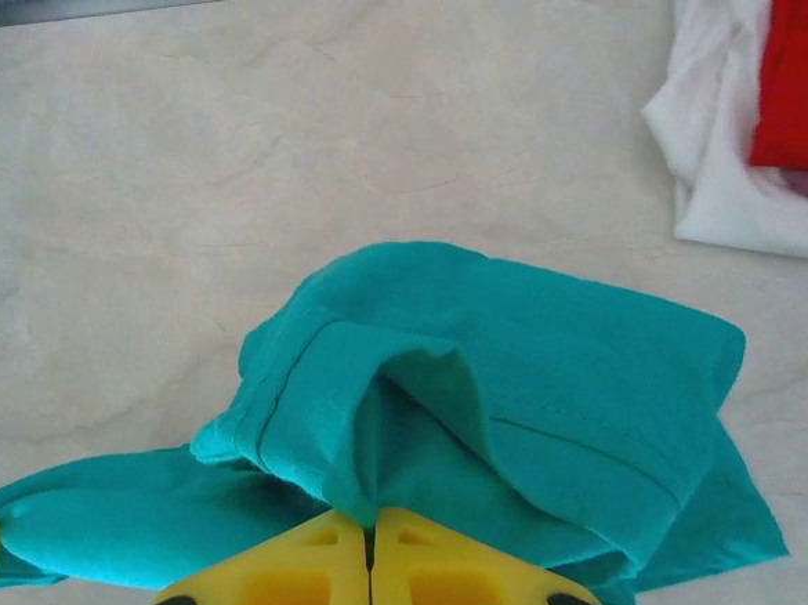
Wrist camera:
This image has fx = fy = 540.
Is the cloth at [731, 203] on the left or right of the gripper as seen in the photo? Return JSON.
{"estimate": "right"}
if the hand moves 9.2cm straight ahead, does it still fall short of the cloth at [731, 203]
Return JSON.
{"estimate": true}
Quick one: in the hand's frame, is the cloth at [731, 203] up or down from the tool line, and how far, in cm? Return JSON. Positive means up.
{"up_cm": 1.1}
